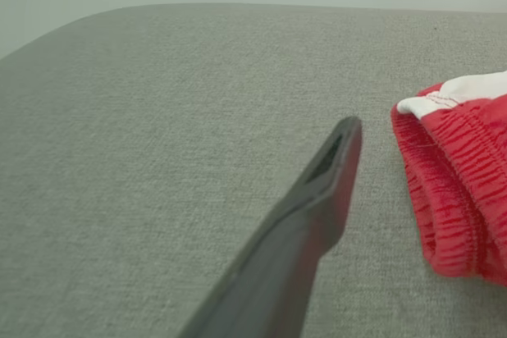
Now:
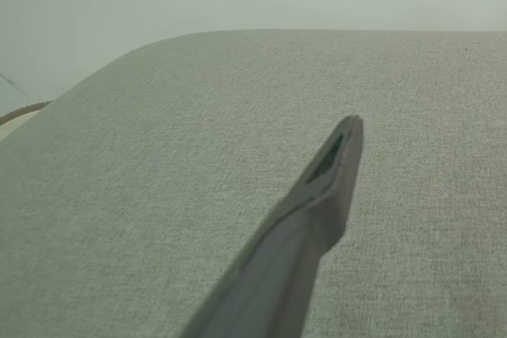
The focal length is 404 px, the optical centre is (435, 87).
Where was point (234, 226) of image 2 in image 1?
[152, 222]
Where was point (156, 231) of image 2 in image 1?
[60, 228]
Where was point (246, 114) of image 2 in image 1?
[182, 93]
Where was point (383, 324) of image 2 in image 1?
out of view
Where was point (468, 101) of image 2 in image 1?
[434, 83]
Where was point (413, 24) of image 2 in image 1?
[383, 3]
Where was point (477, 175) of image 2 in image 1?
hidden
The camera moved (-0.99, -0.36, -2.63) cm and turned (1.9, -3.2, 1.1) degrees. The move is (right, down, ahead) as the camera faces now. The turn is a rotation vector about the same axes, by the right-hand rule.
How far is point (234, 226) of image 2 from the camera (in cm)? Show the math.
Same point in image 1: (152, 222)
Lens distortion: too large to triangulate
Depth ≈ 20.0 cm
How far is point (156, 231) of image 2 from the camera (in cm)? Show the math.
Same point in image 1: (60, 228)
Lens distortion: too large to triangulate
Depth ≈ 19.9 cm
